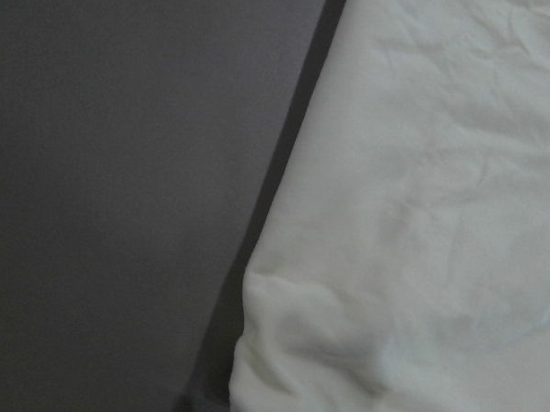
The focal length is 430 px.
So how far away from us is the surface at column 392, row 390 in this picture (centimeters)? 16.7
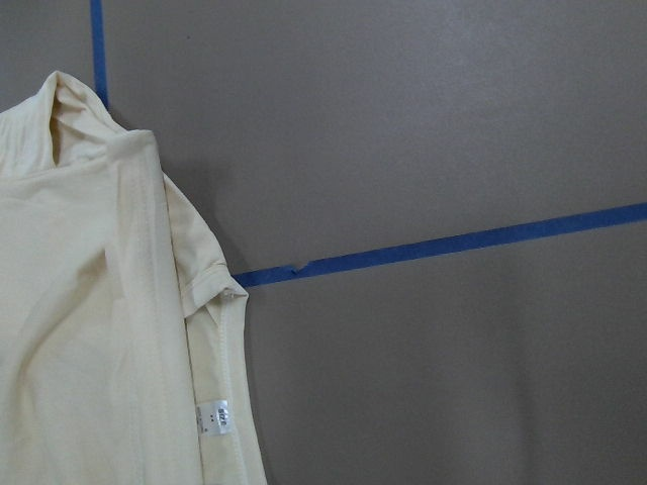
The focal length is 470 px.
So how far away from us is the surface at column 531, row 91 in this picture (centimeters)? 28.7
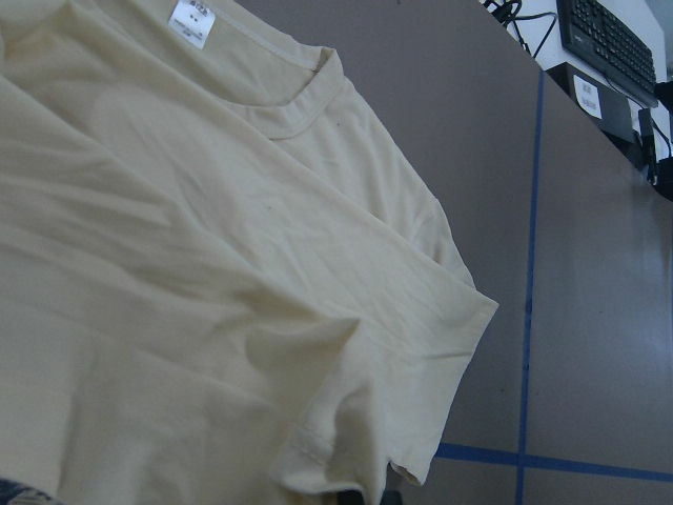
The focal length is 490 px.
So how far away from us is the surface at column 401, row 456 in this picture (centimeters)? 29.2
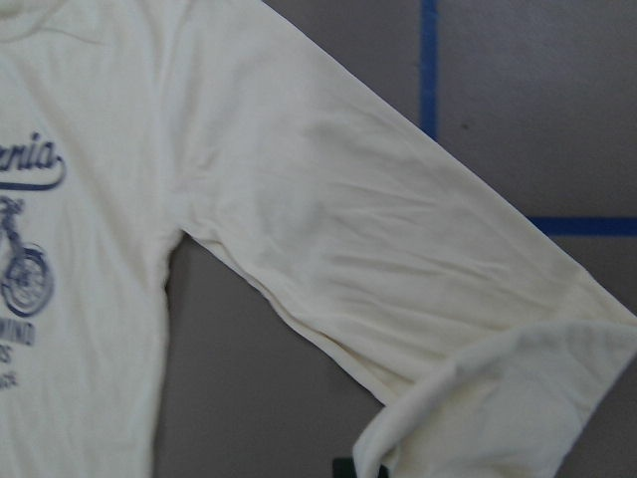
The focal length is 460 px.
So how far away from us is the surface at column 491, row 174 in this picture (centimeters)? 26.3
